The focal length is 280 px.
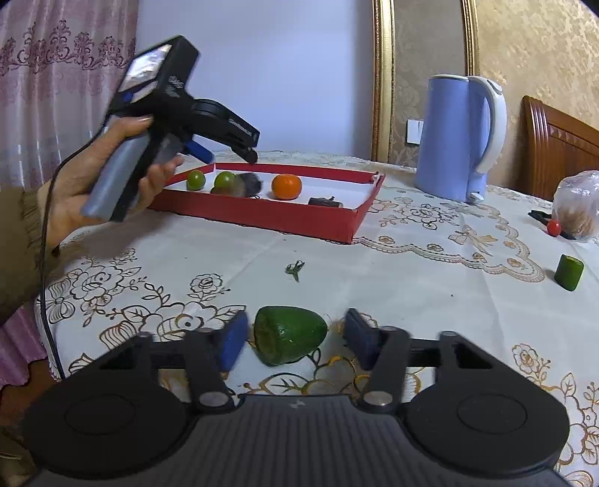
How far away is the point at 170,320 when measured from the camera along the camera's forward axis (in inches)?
6.65

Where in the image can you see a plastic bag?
(576,210)

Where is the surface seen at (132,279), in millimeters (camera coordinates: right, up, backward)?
(-142, -26, -212)

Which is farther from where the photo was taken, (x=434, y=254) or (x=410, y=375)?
(x=434, y=254)

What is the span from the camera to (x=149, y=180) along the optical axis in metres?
0.221

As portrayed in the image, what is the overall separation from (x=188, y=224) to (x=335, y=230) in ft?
0.577

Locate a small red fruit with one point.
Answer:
(553, 226)

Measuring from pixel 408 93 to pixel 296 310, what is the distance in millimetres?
1014

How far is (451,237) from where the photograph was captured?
11.37 inches

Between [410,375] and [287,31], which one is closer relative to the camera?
[410,375]

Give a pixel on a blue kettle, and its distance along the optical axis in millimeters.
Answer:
(456, 138), 397 millimeters

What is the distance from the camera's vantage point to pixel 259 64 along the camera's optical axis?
99.9 cm

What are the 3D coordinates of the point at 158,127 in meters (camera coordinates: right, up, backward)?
(-0.121, 0.107, -0.208)

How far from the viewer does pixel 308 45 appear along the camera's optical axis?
92.1 cm

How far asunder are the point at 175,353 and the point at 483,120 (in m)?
0.528

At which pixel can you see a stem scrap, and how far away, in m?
(296, 268), 0.230 m

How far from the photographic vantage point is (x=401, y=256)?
0.812 feet

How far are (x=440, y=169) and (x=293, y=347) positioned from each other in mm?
446

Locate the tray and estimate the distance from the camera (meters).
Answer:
(261, 219), 0.298 meters

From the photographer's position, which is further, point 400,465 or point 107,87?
point 107,87

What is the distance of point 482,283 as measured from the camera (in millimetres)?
204

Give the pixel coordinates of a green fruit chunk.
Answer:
(569,273)

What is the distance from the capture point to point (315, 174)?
451 mm
